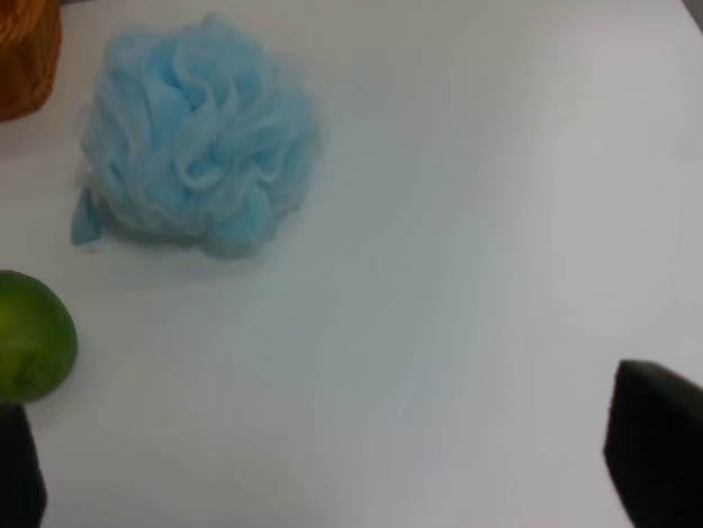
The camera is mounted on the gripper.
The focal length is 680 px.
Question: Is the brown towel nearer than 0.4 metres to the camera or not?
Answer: Can't see any brown towel.

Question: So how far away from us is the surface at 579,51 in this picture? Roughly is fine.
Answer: 0.44 metres.

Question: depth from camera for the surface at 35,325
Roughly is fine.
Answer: 0.28 metres.

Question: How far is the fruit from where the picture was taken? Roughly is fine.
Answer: 0.28 metres.

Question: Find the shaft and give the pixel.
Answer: Not in the image.

